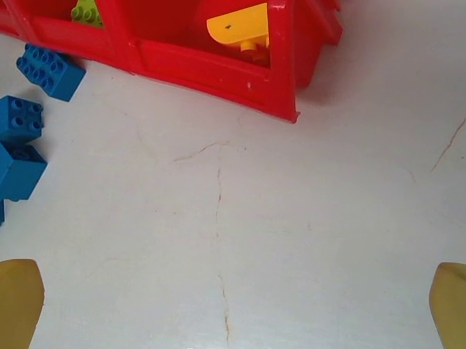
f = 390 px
(1) Is the target, the blue legos seen at (11,170), left or right of where the fingers are? Tell me briefly.
Solution: Left for the blue legos seen at (11,170).
(2) What is the distance that the fingertips are from the tray seen at (213,60)? Answer in cm. Tell me briefly.
Solution: roughly 14.2 cm
(3) how far do I still have to push forward to be even with the blue legos seen at (11,170)
Answer in cm. Tell me briefly.
Solution: 20.0 cm along the approach axis.
